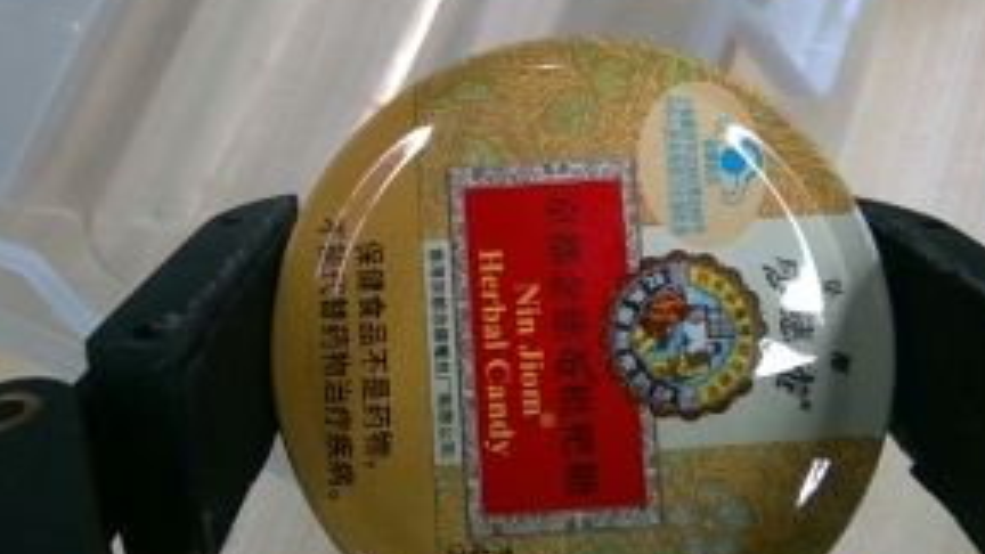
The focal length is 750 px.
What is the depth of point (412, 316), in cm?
7.9
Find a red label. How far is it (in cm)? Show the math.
Pixel: (559, 432)
Edges: (541, 185), (566, 512)
Size in the image = sqrt((566 - 541)**2 + (512 - 185)**2) = 328 px
True size ~ 3.4 cm
Depth = focal length * true size / size in the image = 750 * 3.4 / 328 = 7.8 cm
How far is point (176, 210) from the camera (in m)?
0.262
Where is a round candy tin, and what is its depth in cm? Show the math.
Pixel: (586, 357)
Edges: (278, 319), (887, 319)
Size in the image = 887 - 278 = 609 px
True size ~ 6.6 cm
Depth = focal length * true size / size in the image = 750 * 6.6 / 609 = 8.1 cm
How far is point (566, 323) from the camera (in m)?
0.079
